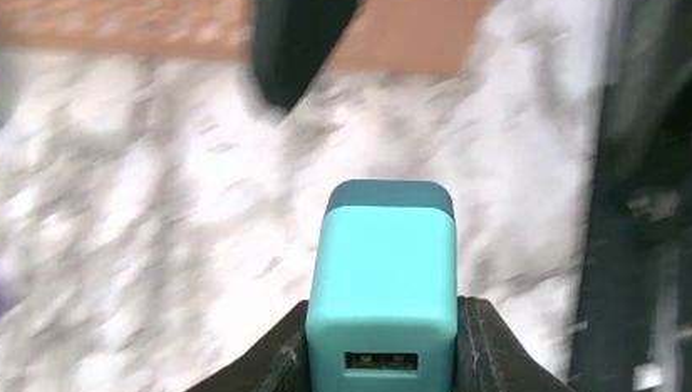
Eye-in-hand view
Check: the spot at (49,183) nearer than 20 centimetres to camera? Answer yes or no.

No

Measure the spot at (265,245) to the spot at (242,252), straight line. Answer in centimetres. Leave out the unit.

1.5

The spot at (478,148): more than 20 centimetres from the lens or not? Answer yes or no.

Yes

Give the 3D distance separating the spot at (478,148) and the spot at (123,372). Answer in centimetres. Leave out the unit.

27.4

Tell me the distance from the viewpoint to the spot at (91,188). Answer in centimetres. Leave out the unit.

46.4

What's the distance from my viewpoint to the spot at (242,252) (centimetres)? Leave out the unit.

45.4

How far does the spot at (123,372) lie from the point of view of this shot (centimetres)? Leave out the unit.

41.0

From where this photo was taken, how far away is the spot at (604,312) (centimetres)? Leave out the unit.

45.9

